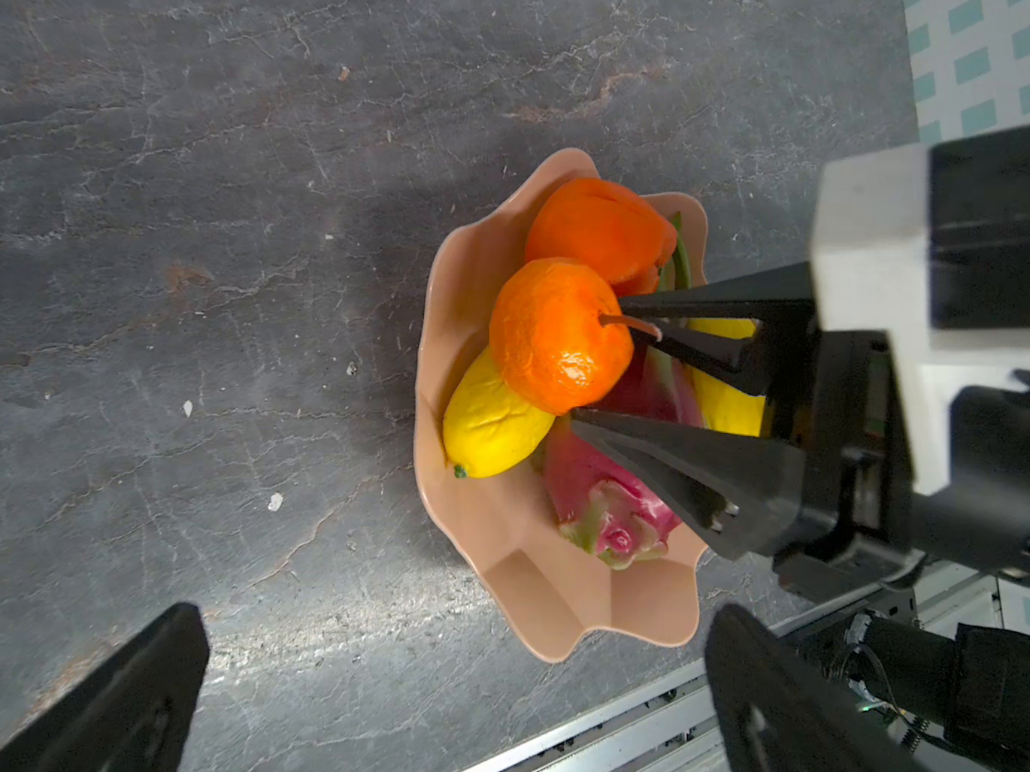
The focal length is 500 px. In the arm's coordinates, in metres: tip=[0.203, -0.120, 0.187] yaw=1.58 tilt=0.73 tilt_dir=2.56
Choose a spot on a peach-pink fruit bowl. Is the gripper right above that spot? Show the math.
Peach-pink fruit bowl: pixel (549, 616)
Going straight down, the gripper lands at: (282, 499)
Error right in the picture ≈ 0.121 m
Error up in the picture ≈ -0.055 m
Picture right, in the arm's axes = (cos(yaw), sin(yaw)) = (cos(1.58), sin(1.58)) = (-0.009, 1.000)
Picture up, in the arm's axes = (-sin(yaw), cos(yaw)) = (-1.000, -0.009)
Move = error right × picture right + error up × picture up = 0.121 × (-0.009, 1.000) + (-0.055) × (-1.000, -0.009) = (0.054, 0.121) m
New position = tip + move = (0.203, -0.120) + (0.054, 0.121) = (0.257, 0.001) m
Length of the move = √(0.054² + 0.121²) = 0.133 m
Lined up (within 0.02 m)? 0.133 ≥ 0.02, so no
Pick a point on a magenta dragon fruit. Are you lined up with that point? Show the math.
Magenta dragon fruit: pixel (604, 498)
Going straight down, the gripper lands at: (282, 499)
Error right in the picture ≈ 0.140 m
Error up in the picture ≈ 0.001 m
Picture right, in the arm's axes = (cos(yaw), sin(yaw)) = (cos(1.58), sin(1.58)) = (-0.009, 1.000)
Picture up, in the arm's axes = (-sin(yaw), cos(yaw)) = (-1.000, -0.009)
Move = error right × picture right + error up × picture up = 0.140 × (-0.009, 1.000) + 0.001 × (-1.000, -0.009) = (-0.002, 0.140) m
New position = tip + move = (0.203, -0.120) + (-0.002, 0.140) = (0.201, 0.020) m
Length of the move = √((-0.002)² + 0.140²) = 0.140 m
Lined up (within 0.02 m)? 0.140 ≥ 0.02, so no
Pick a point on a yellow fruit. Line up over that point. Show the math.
Yellow fruit: pixel (491, 428)
Going straight down, the gripper lands at: (282, 499)
Error right in the picture ≈ 0.082 m
Error up in the picture ≈ 0.033 m
Picture right, in the arm's axes = (cos(yaw), sin(yaw)) = (cos(1.58), sin(1.58)) = (-0.009, 1.000)
Picture up, in the arm's axes = (-sin(yaw), cos(yaw)) = (-1.000, -0.009)
Move = error right × picture right + error up × picture up = 0.082 × (-0.009, 1.000) + 0.033 × (-1.000, -0.009) = (-0.034, 0.082) m
New position = tip + move = (0.203, -0.120) + (-0.034, 0.082) = (0.169, -0.038) m
Length of the move = √((-0.034)² + 0.082²) = 0.089 m
Already lined up (within 0.02 m)? 0.089 ≥ 0.02, so no
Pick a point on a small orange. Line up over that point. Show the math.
Small orange: pixel (557, 338)
Going straight down, the gripper lands at: (282, 499)
Error right in the picture ≈ 0.085 m
Error up in the picture ≈ 0.067 m
Picture right, in the arm's axes = (cos(yaw), sin(yaw)) = (cos(1.58), sin(1.58)) = (-0.009, 1.000)
Picture up, in the arm's axes = (-sin(yaw), cos(yaw)) = (-1.000, -0.009)
Move = error right × picture right + error up × picture up = 0.085 × (-0.009, 1.000) + 0.067 × (-1.000, -0.009) = (-0.068, 0.084) m
New position = tip + move = (0.203, -0.120) + (-0.068, 0.084) = (0.135, -0.036) m
Length of the move = √((-0.068)² + 0.084²) = 0.108 m
Already lined up (within 0.02 m)? 0.108 ≥ 0.02, so no
